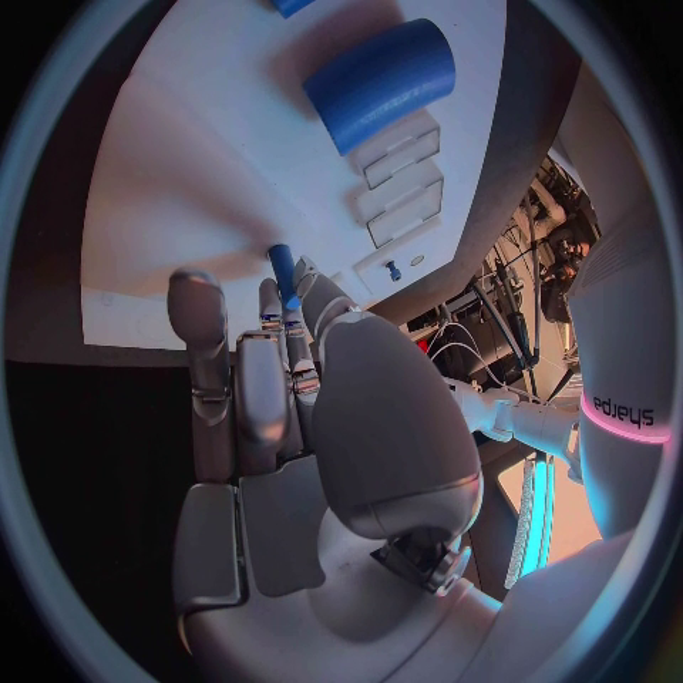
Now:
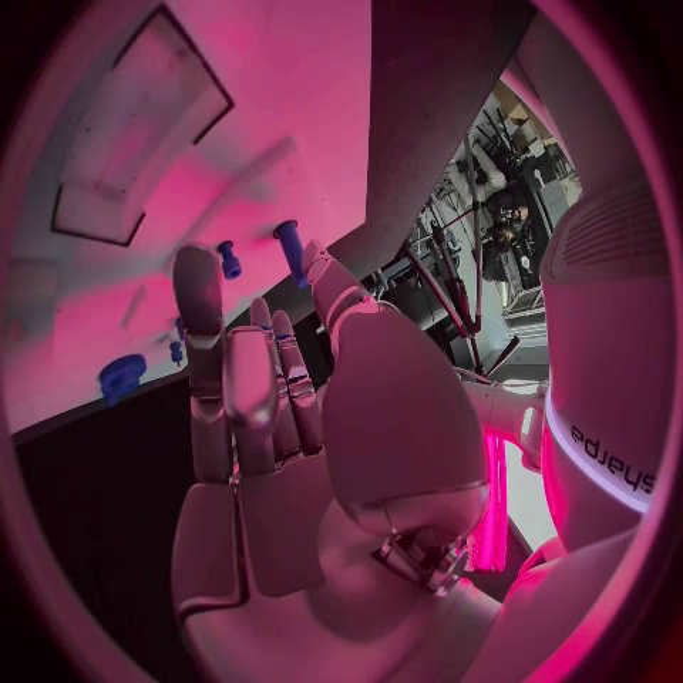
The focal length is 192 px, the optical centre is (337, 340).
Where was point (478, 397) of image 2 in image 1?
[532, 415]
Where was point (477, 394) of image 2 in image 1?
[531, 413]
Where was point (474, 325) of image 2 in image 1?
[532, 357]
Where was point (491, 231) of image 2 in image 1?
[553, 268]
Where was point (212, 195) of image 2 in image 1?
[399, 236]
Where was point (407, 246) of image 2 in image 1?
[475, 281]
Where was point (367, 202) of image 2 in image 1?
[457, 248]
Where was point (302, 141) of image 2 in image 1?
[441, 218]
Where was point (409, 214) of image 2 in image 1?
[480, 255]
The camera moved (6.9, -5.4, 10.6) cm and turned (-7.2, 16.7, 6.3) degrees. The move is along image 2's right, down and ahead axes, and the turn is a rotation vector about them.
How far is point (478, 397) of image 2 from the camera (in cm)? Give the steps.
Match in image 1: (532, 415)
Lens distortion: too large to triangulate
Estimated depth ≈ 35.4 cm
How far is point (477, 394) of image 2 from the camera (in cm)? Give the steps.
Match in image 1: (531, 413)
Lens distortion: too large to triangulate
Estimated depth ≈ 35.9 cm
